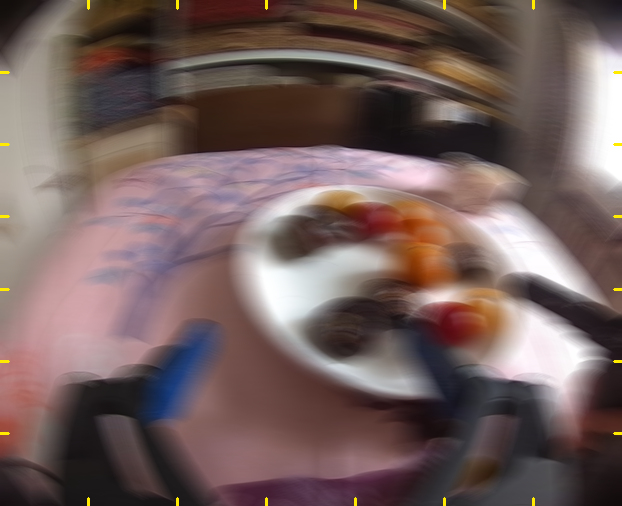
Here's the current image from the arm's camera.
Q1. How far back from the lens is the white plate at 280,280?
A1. about 19.8 cm

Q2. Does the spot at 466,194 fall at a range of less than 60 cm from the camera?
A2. yes

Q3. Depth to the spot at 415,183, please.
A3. about 40.5 cm

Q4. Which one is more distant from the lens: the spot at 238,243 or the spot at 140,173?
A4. the spot at 140,173

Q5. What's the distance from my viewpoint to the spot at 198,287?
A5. about 19.7 cm

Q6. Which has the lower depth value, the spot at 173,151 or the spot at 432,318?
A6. the spot at 432,318

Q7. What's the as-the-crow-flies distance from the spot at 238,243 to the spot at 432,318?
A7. about 19.4 cm

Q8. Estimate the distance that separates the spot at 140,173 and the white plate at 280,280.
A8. about 43.3 cm

